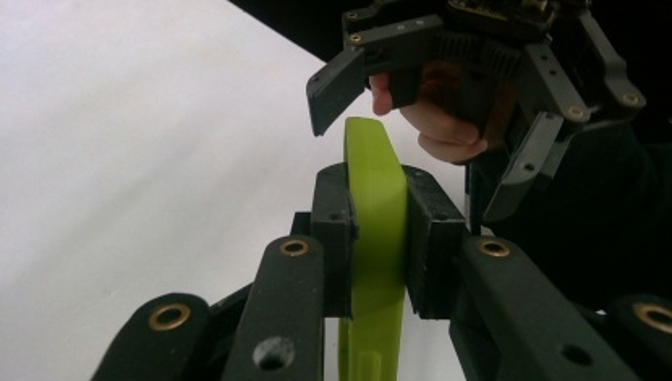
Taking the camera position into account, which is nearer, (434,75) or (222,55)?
(434,75)

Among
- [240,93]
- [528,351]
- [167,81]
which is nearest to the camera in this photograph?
[528,351]

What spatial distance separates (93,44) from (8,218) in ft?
0.623

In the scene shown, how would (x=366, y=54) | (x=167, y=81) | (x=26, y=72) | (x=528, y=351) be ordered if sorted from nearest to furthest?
(x=528, y=351) → (x=366, y=54) → (x=26, y=72) → (x=167, y=81)

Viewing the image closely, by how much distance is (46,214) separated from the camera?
20.6 cm

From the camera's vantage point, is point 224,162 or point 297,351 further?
point 224,162

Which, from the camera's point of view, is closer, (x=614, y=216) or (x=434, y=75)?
(x=434, y=75)

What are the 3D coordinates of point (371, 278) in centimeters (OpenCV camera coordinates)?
(0.9, 2.2, 9.0)

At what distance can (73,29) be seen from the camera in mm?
312

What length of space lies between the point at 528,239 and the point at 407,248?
271mm

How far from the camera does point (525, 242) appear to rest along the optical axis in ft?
1.029

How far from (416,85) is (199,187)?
176 mm

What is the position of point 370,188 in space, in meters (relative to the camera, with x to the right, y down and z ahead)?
(0.009, 0.000, 0.089)

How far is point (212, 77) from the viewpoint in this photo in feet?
1.183

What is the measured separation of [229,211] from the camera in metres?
0.268

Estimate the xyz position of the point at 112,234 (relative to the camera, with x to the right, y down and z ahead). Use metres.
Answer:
(-0.139, 0.027, 0.217)

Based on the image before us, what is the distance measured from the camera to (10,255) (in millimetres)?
186

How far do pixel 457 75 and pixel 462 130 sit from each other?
0.103 feet

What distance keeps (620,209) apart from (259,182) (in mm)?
292

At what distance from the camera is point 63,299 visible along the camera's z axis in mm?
184

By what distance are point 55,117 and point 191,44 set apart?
0.172 m

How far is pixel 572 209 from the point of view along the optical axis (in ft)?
0.918

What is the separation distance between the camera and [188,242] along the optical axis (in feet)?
0.777
